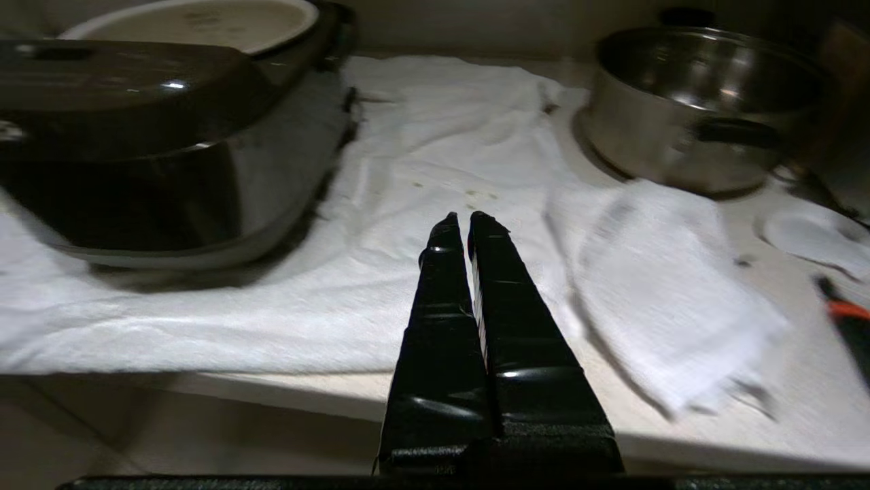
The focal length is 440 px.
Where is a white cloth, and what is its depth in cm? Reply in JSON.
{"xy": [690, 329], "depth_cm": 33.5}
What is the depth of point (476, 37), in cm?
72.5
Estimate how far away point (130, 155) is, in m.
0.295
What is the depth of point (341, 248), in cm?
43.4
